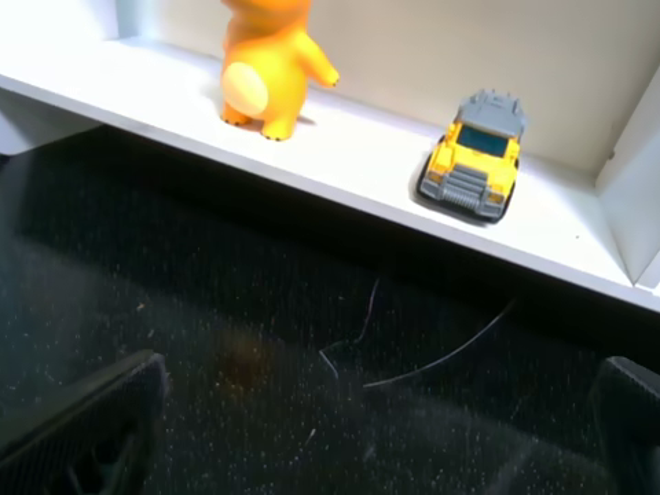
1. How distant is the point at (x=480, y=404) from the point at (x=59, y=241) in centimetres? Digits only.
33.4
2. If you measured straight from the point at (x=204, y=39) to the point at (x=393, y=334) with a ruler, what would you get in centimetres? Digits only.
38.8
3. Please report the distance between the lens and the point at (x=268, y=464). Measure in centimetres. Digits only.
23.8
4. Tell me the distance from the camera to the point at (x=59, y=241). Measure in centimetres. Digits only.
35.4
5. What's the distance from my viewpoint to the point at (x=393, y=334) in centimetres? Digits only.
33.4
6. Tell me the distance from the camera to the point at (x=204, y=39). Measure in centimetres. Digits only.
49.9
